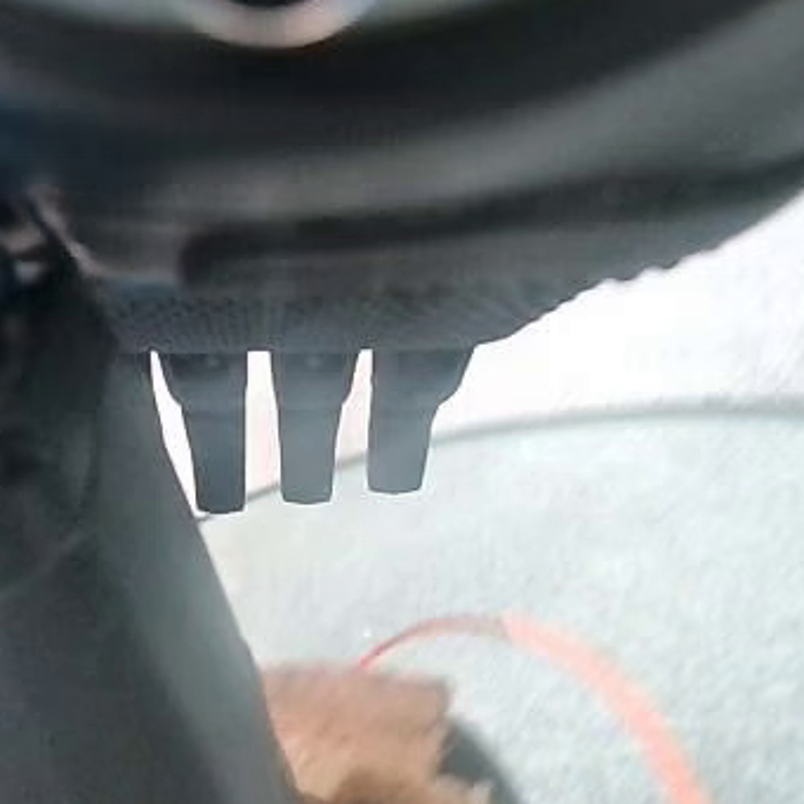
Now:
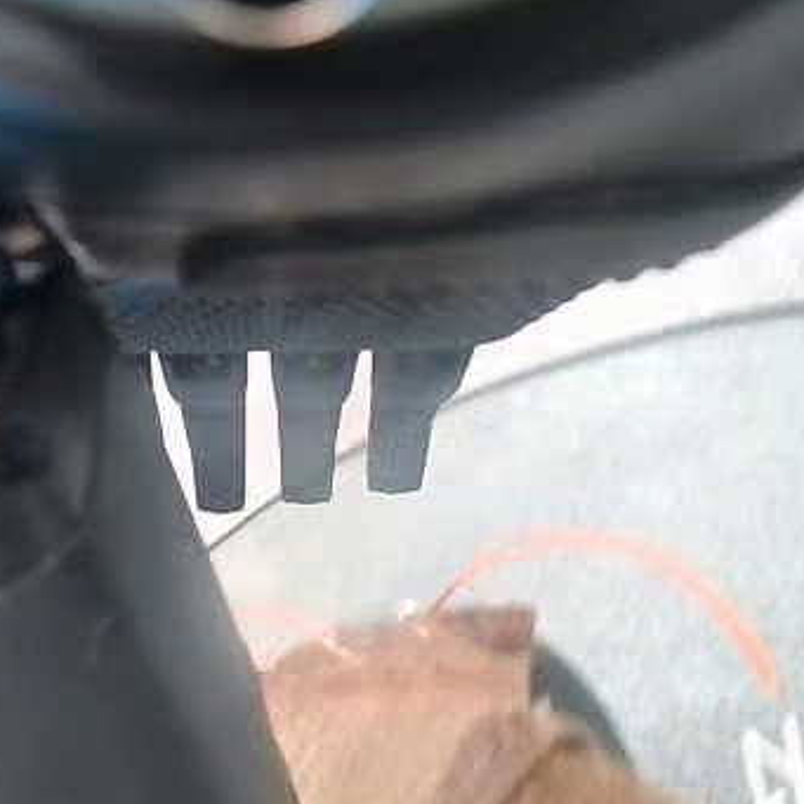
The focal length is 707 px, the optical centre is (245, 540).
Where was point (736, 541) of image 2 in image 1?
[691, 630]
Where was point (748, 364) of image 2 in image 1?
[732, 449]
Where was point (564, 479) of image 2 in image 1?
[529, 536]
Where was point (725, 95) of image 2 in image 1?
on the gripper
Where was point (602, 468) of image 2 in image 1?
[569, 531]
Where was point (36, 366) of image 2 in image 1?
on the gripper
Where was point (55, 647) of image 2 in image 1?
on the gripper
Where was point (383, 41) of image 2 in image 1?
on the gripper
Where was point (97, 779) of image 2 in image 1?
on the gripper
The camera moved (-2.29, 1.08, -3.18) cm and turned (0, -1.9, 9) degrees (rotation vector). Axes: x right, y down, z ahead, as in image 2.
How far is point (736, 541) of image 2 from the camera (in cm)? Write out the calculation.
Match in image 1: (691, 630)
Lens distortion: small
With the camera's turn undone = (691, 630) rotated by (0, 1.9, -9) degrees = (733, 558)
Shift in y = 558 - 541 = 17 px
Pixels from centre = 558 - 540 = 18 px
Depth = (focal length · move down - pixels from centre · move ahead) / shift = (707 · 1.08 - 18 · (-3.18)) / 17 = (763.56 - (-57.24)) / 17 = 820.8 / 17 = 48.3 cm
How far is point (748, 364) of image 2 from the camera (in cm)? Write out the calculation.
Match in image 1: (732, 449)
Lens distortion: small
With the camera's turn undone = (732, 449) rotated by (0, 1.9, -9) degrees = (746, 368)
Shift in y = 368 - 364 = 4 px, too small to triangulate
Depth by eye ≈ 51.9 cm
